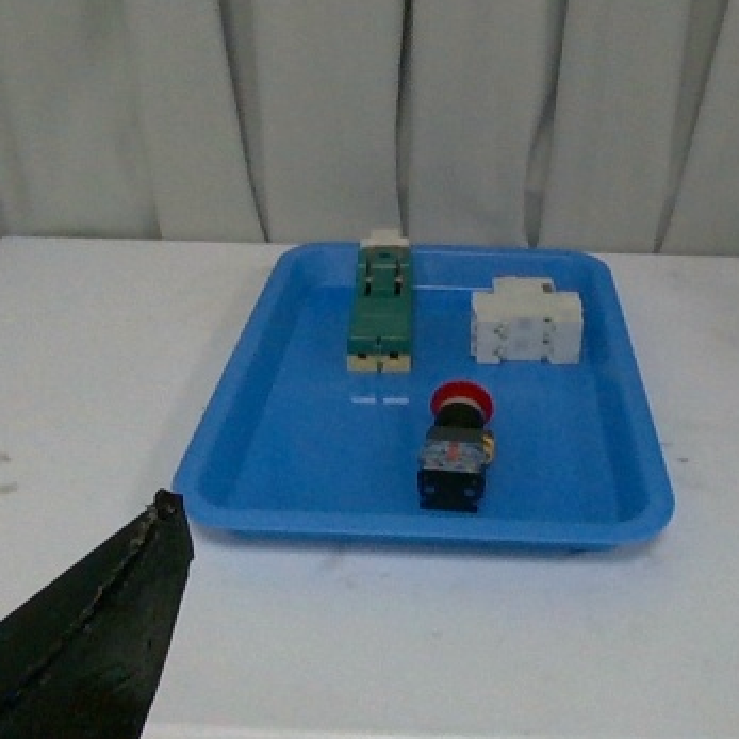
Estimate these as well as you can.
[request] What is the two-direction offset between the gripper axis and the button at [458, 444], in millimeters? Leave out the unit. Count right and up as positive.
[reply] 1, -225
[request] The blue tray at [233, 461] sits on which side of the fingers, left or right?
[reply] left
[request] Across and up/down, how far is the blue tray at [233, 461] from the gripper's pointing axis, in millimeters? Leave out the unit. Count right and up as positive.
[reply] -130, -243
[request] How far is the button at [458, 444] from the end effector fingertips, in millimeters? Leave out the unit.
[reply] 382
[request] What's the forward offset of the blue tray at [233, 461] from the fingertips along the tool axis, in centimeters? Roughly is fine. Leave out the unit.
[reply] 32
